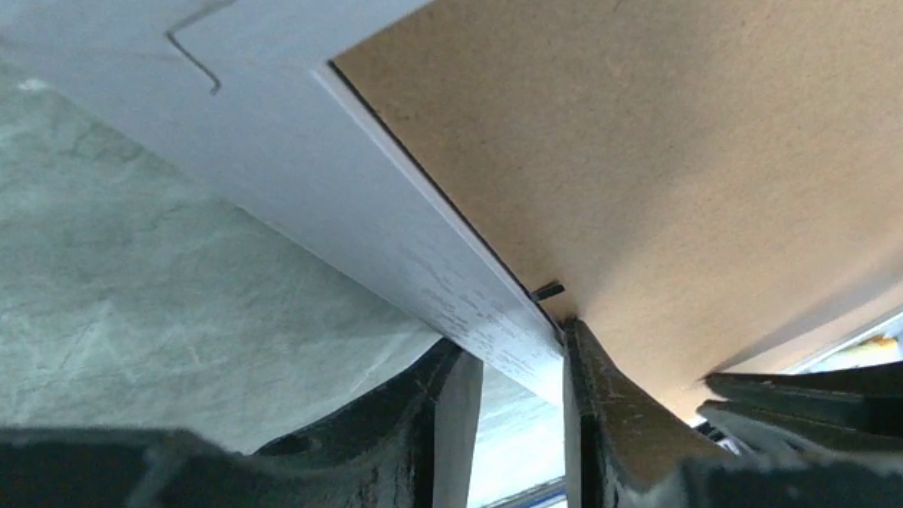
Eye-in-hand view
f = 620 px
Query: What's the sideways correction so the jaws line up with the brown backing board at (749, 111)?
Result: right 0.039 m
